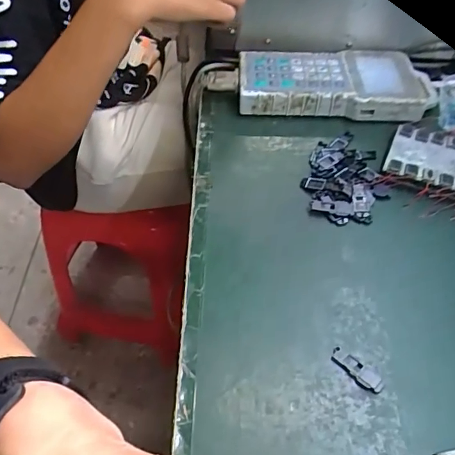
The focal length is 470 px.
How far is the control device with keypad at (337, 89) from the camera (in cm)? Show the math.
Edge pixels: (239, 84), (432, 86)
Physical size ~ 22.4 cm
Size in pixels = sqrt((432 - 239)**2 + (86 - 84)**2) = 193 px
Depth = focal length * physical size / size in pixels = 470 * 22.4 / 193 = 54.5 cm
